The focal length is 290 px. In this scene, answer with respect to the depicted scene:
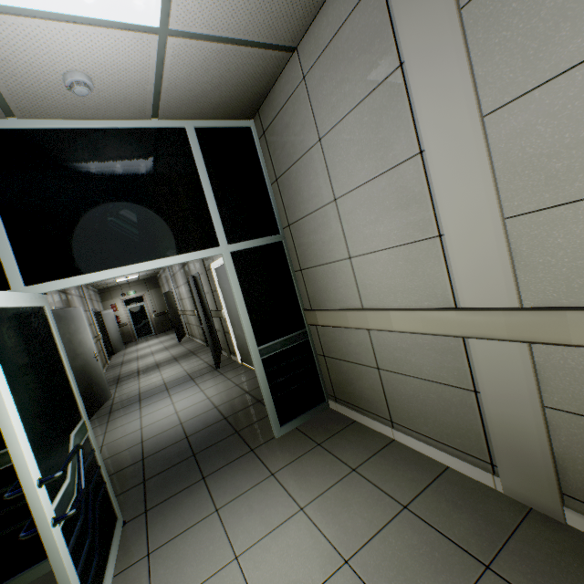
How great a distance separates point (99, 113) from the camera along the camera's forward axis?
238cm

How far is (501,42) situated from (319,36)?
51.0 inches

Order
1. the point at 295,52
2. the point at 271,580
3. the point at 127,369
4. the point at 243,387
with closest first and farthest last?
the point at 271,580 < the point at 295,52 < the point at 243,387 < the point at 127,369

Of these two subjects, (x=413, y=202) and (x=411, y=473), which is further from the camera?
(x=411, y=473)

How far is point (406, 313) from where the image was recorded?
2.01m

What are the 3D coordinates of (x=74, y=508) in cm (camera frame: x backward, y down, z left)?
(-153, 114, 114)

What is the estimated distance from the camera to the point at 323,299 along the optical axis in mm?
2924

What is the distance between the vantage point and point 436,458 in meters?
2.18

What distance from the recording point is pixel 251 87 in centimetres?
257

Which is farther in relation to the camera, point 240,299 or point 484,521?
point 240,299

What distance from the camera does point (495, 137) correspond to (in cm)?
136

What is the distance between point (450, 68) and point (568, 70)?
0.48 metres

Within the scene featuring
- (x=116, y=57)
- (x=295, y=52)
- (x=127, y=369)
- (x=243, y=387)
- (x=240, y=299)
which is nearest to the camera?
(x=116, y=57)

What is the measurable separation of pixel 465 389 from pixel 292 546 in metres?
1.46

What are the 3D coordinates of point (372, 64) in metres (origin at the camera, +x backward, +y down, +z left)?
(-1.77, -1.38, -0.49)

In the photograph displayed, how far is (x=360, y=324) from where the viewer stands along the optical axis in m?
2.46

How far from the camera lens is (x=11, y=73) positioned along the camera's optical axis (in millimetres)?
1815

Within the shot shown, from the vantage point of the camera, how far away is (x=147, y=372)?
777 cm

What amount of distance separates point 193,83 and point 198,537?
3423mm

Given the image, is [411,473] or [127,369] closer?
[411,473]

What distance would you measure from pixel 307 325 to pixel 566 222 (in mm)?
2388

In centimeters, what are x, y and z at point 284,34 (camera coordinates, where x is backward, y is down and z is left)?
(-209, -184, 6)

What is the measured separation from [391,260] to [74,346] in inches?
231
